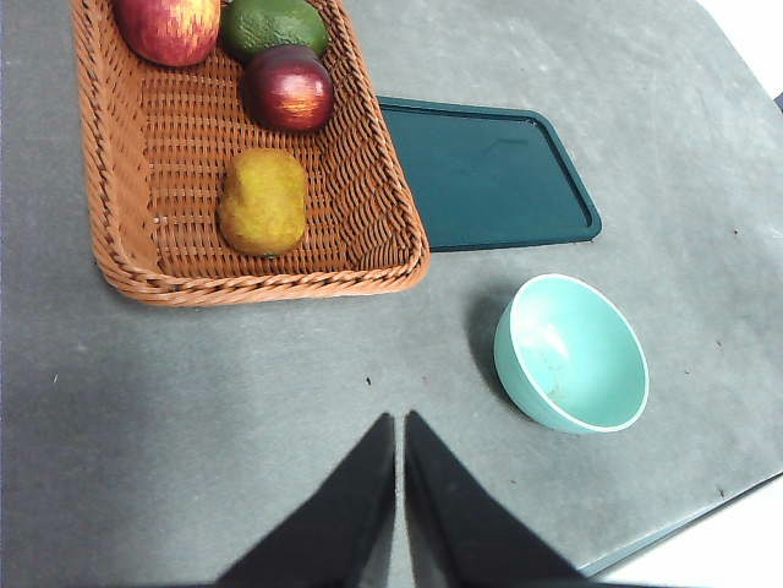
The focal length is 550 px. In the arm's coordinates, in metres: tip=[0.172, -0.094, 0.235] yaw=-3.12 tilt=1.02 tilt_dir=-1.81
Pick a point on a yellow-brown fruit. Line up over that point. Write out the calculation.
Yellow-brown fruit: at (263, 202)
Where the gripper would land: (241, 578)
Error right in the picture ≈ -0.030 m, after correcting for the viewing angle (in raw pixels, the point is right of the landing spot)
Error up in the picture ≈ 0.192 m
Picture right, in the arm's axes = (cos(yaw), sin(yaw)) = (cos(-3.12), sin(-3.12)) = (-1.000, -0.022)
Picture up, in the arm's axes = (-sin(yaw), cos(yaw)) = (0.022, -1.000)
Move = error right × picture right + error up × picture up = -0.030 × (-1.000, -0.022) + 0.192 × (0.022, -1.000) = (0.034, -0.191) m
Target = tip + move = (0.172, -0.094) + (0.034, -0.191) = (0.206, -0.285) m
Length of the move = √(0.034² + (-0.191)²) = 0.194 m
Lined up before the move (within 0.02 m)? 0.194 ≥ 0.02, so no
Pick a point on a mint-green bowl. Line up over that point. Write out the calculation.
Mint-green bowl: at (571, 353)
Where the gripper would land: (241, 578)
Error right in the picture ≈ 0.238 m
Error up in the picture ≈ 0.177 m
Picture right, in the arm's axes = (cos(yaw), sin(yaw)) = (cos(-3.12), sin(-3.12)) = (-1.000, -0.022)
Picture up, in the arm's axes = (-sin(yaw), cos(yaw)) = (0.022, -1.000)
Move = error right × picture right + error up × picture up = 0.238 × (-1.000, -0.022) + 0.177 × (0.022, -1.000) = (-0.234, -0.182) m
Target = tip + move = (0.172, -0.094) + (-0.234, -0.182) = (-0.062, -0.276) m
Length of the move = √((-0.234)² + (-0.182)²) = 0.296 m
Lined up before the move (within 0.02 m)? 0.296 ≥ 0.02, so no
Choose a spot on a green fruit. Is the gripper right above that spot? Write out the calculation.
Green fruit: at (275, 22)
Where the gripper would land: (241, 578)
Error right in the picture ≈ -0.046 m, after correcting for the viewing angle (in raw pixels, the point is right of the landing spot)
Error up in the picture ≈ 0.357 m
Picture right, in the arm's axes = (cos(yaw), sin(yaw)) = (cos(-3.12), sin(-3.12)) = (-1.000, -0.022)
Picture up, in the arm's axes = (-sin(yaw), cos(yaw)) = (0.022, -1.000)
Move = error right × picture right + error up × picture up = -0.046 × (-1.000, -0.022) + 0.357 × (0.022, -1.000) = (0.054, -0.356) m
Target = tip + move = (0.172, -0.094) + (0.054, -0.356) = (0.226, -0.450) m
Length of the move = √(0.054² + (-0.356)²) = 0.360 m
Lined up (within 0.02 m)? 0.360 ≥ 0.02, so no
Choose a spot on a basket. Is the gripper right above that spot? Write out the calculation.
Basket: at (124, 184)
Where the gripper would land: (241, 578)
Error right in the picture ≈ -0.106 m
Error up in the picture ≈ 0.187 m
Picture right, in the arm's axes = (cos(yaw), sin(yaw)) = (cos(-3.12), sin(-3.12)) = (-1.000, -0.022)
Picture up, in the arm's axes = (-sin(yaw), cos(yaw)) = (0.022, -1.000)
Move = error right × picture right + error up × picture up = -0.106 × (-1.000, -0.022) + 0.187 × (0.022, -1.000) = (0.110, -0.185) m
Target = tip + move = (0.172, -0.094) + (0.110, -0.185) = (0.282, -0.279) m
Length of the move = √(0.110² + (-0.185)²) = 0.215 m
Lined up (within 0.02 m)? 0.215 ≥ 0.02, so no
